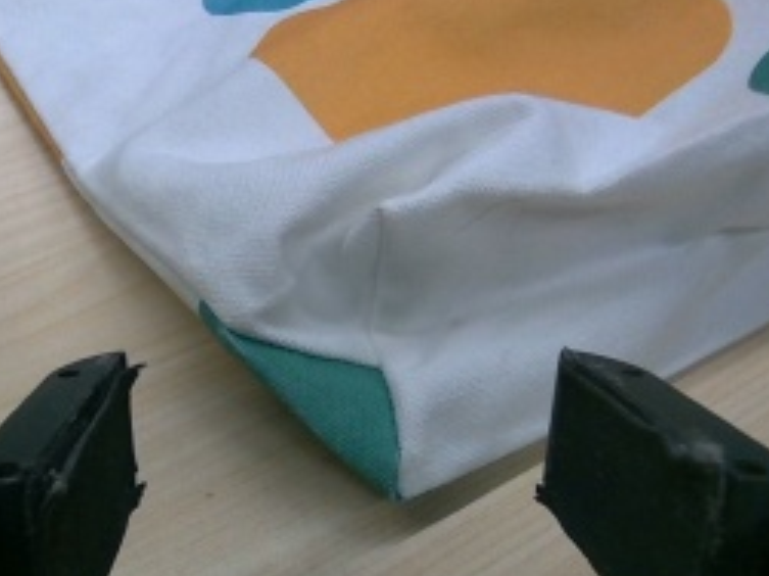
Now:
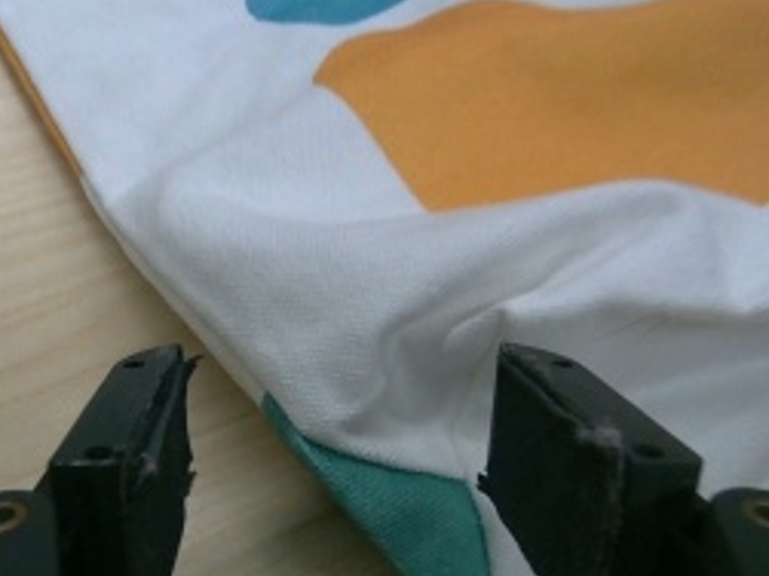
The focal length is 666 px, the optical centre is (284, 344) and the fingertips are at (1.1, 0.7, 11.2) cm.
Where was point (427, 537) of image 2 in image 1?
[340, 407]
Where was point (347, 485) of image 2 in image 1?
[267, 365]
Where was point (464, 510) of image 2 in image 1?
[374, 387]
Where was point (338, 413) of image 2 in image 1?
[253, 306]
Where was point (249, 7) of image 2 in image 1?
[205, 5]
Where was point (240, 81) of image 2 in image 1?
[192, 64]
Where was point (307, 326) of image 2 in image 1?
[225, 238]
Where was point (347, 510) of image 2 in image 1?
[269, 385]
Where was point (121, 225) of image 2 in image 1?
[90, 190]
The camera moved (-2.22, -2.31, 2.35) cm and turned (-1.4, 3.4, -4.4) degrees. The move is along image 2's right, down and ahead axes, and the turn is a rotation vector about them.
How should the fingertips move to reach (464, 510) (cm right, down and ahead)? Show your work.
In image 1: (374, 387)
Lens distortion: small
Without the rotation = (374, 387) rotated by (1.4, -3.4, 4.4) degrees = (331, 376)
Shift in y = 376 - 510 = -134 px
Pixels from centre = 376 - 344 = 32 px
Depth = (focal length * move down - pixels from centre * move ahead) / shift = (666 * (-2.31) - 32 * 2.35) / (-134) = (-1538.46 - 75.2) / (-134) = -1613.66 / (-134) = 12.0 cm
Right of the camera = (x - centre x) * depth / focal length = (464 - 284) * 12.0 / 666 = 3.2 cm
Down from the camera = (y - centre y) * depth / focal length = (510 - 344) * 12.0 / 666 = 3.0 cm
From the fingertips = (right, down, depth) - fingertips = (3.2, 3.0, 12.0) - (1.1, 0.7, 11.2) = (2.1, 2.3, 0.8) cm
Between the fingers? no
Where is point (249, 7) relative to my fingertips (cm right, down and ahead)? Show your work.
In image 1: (205, 5)
Lens distortion: small
Without the rotation = (205, 5) rotated by (1.4, -3.4, 4.4) degrees = (191, -25)
Shift in x = 191 - 249 = -58 px
Pixels from centre = 191 - 284 = -93 px
Depth = (focal length * move right - pixels from centre * move ahead) / shift = (666 * (-2.22) - (-93) * 2.35) / (-58) = (-1478.52 - (-218.55)) / (-58) = -1259.97 / (-58) = 21.7 cm
Right of the camera = (x - centre x) * depth / focal length = (249 - 284) * 21.7 / 666 = -1.1 cm
Down from the camera = (y - centre y) * depth / focal length = (7 - 344) * 21.7 / 666 = -11.0 cm
From the fingertips = (right, down, depth) - fingertips = (-1.1, -11.0, 21.7) - (1.1, 0.7, 11.2) = (-2.2, -11.7, 10.5) cm
Between the fingers? no
